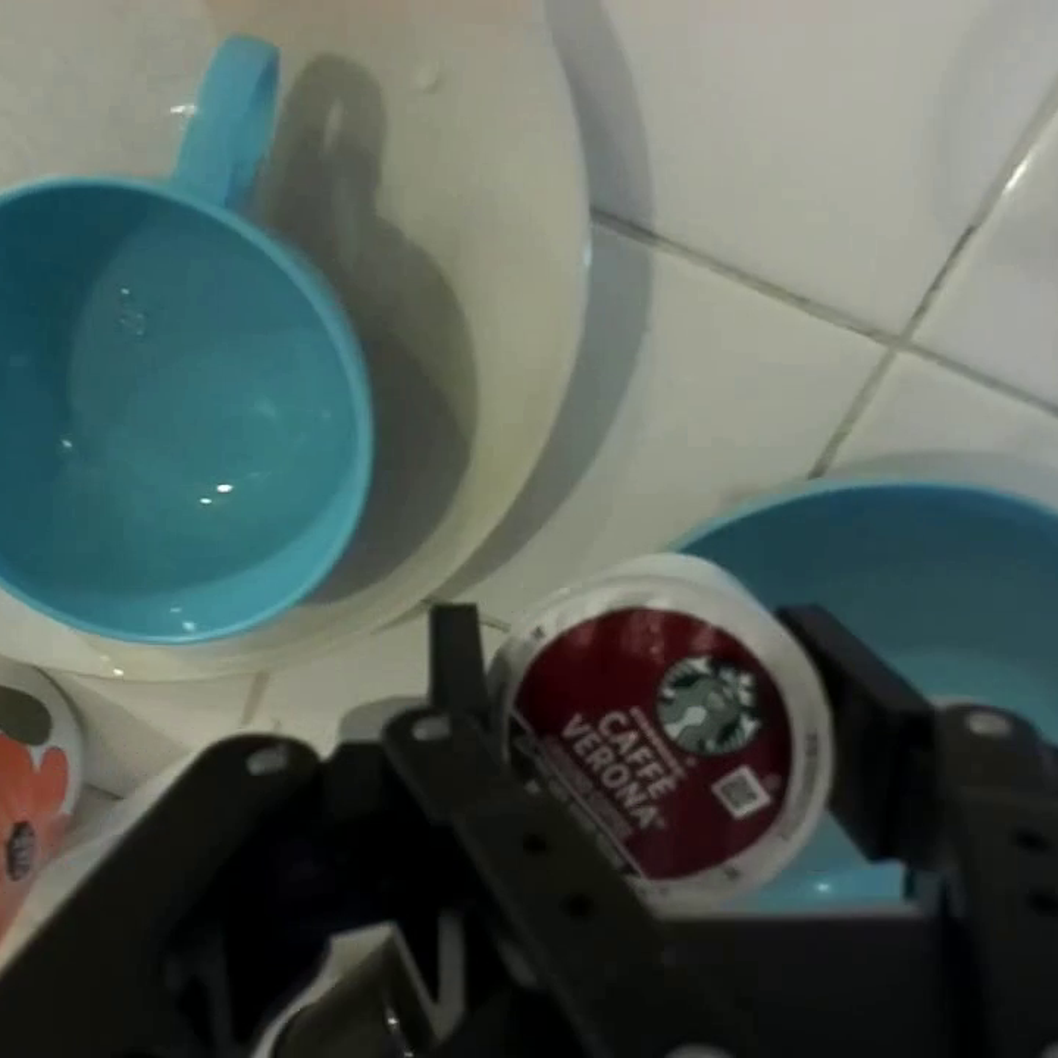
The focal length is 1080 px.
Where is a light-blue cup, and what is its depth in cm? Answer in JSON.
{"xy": [131, 387], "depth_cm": 26.7}
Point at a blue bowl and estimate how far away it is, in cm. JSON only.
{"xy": [999, 604], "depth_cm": 26.7}
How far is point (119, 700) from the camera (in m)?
0.33
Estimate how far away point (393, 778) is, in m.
0.12
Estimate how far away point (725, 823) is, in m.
0.15
